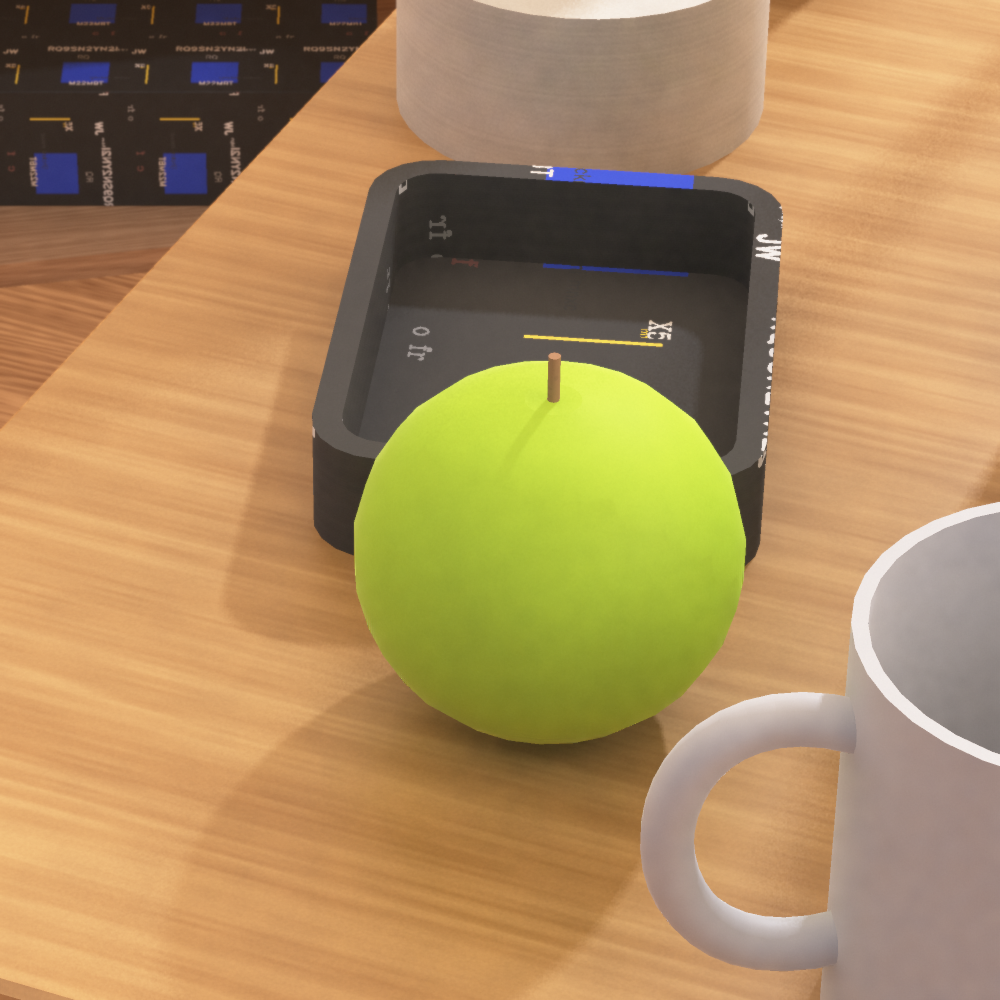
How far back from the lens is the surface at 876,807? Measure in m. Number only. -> 0.68
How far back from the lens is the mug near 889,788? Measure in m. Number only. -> 0.67
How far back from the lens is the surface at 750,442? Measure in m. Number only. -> 0.84
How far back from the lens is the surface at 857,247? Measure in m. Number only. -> 0.97
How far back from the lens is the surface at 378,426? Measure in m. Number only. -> 0.89
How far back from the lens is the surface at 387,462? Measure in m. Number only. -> 0.77
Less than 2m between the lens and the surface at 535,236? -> yes
